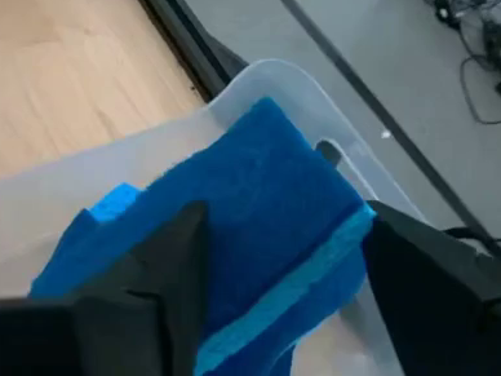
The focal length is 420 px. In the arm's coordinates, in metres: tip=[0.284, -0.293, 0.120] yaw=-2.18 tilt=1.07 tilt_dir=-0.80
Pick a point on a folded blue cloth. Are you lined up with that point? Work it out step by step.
Folded blue cloth: at (249, 202)
Going straight down, the gripper lands at: (291, 217)
Offset right in the picture ≈ -0.015 m
Offset up in the picture ≈ -0.004 m
Picture right, in the arm's axes = (cos(yaw), sin(yaw)) = (cos(-2.18), sin(-2.18)) = (-0.572, -0.820)
Picture up, in the arm's axes = (-sin(yaw), cos(yaw)) = (0.820, -0.572)
Move = offset right × picture right + offset up × picture up = -0.015 × (-0.572, -0.820) + (-0.004) × (0.820, -0.572) = (0.005, 0.015) m
New position = tip + move = (0.284, -0.293) + (0.005, 0.015) = (0.289, -0.278) m
Length of the move = √(0.005² + 0.015²) = 0.016 m
Lined up (within 0.02 m)? 0.016 < 0.02, so yes
